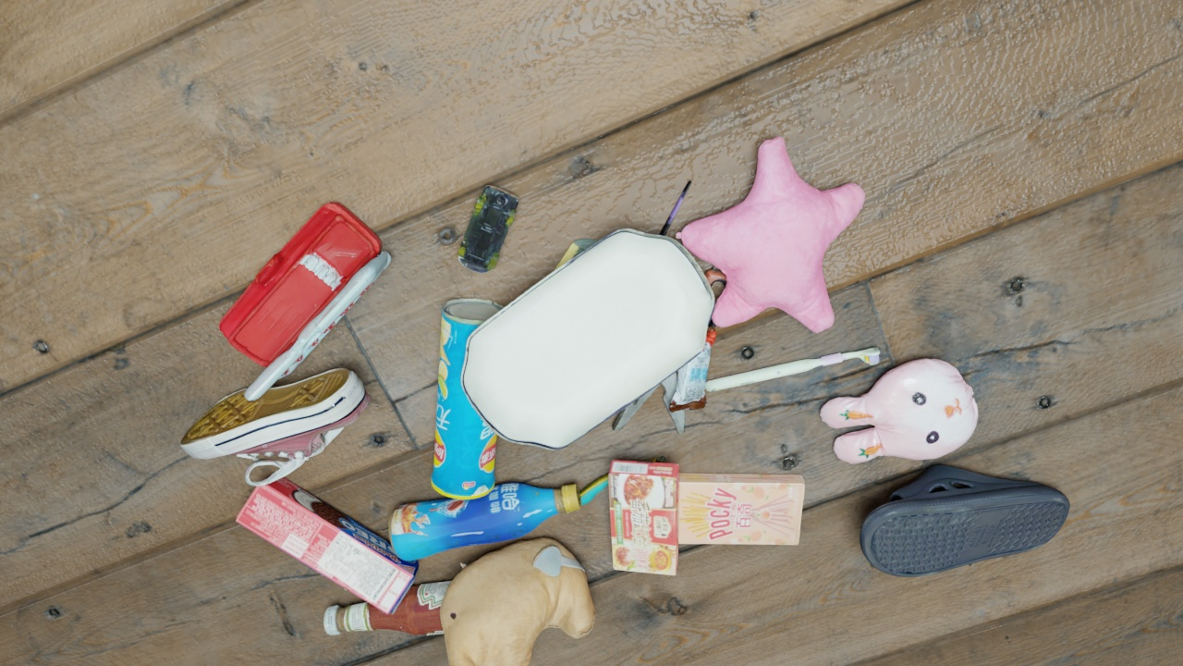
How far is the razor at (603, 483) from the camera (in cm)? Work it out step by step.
Edges: (579, 502), (663, 456)
Real size parallel to the image plane ≈ 11.0 cm
Size in the image = √((663 - 579)² + (502 - 456)²) = 96 px
Focal length ≈ 850 px
Depth = focal length × real size / size in the image = 850 × 11.0 / 96 = 97.4 cm
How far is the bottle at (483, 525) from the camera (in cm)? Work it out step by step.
Edges: (390, 537), (578, 497)
Real size parallel to the image plane ≈ 22.1 cm
Size in the image = √((578 - 390)² + (537 - 497)²) = 192 px
Depth = focal length × real size / size in the image = 850 × 22.1 / 192 = 97.8 cm
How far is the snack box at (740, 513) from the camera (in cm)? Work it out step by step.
Edges: (678, 509), (802, 509)
Real size parallel to the image plane ≈ 14.5 cm
Size in the image = 802 - 678 = 124 px
Depth = focal length × real size / size in the image = 850 × 14.5 / 124 = 99.4 cm
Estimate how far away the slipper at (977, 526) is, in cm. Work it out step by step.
Edges: (861, 546), (1066, 496)
Real size parallel to the image plane ≈ 24.0 cm
Size in the image = √((1066 - 861)² + (546 - 496)²) = 211 px
Depth = focal length × real size / size in the image = 850 × 24.0 / 211 = 96.7 cm
